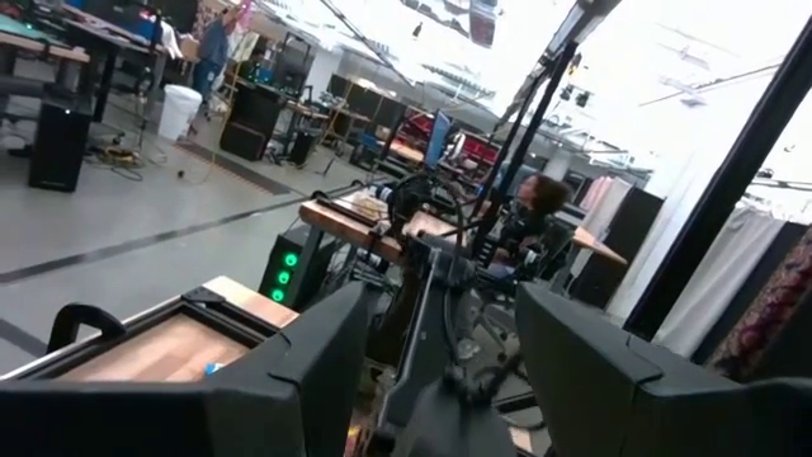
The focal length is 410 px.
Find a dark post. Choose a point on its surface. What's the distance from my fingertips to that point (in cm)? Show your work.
Where the fingertips would meet: pixel (446, 304), depth ≈ 11.0 cm
Dark post: pixel (791, 84), depth ≈ 55.8 cm
Forward = object depth - fingertip depth = 55.8 - 11.0 = 44.8 cm
Right of the fingertips ≈ 51.4 cm
Down from the fingertips ≈ -22.1 cm
Total distance = √(forward² + right² + down²) = √(44.8² + 51.4² + (-22.1)²) = 71.7 cm
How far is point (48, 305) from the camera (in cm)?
185.1
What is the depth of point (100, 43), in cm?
345.6
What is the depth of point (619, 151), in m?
5.156
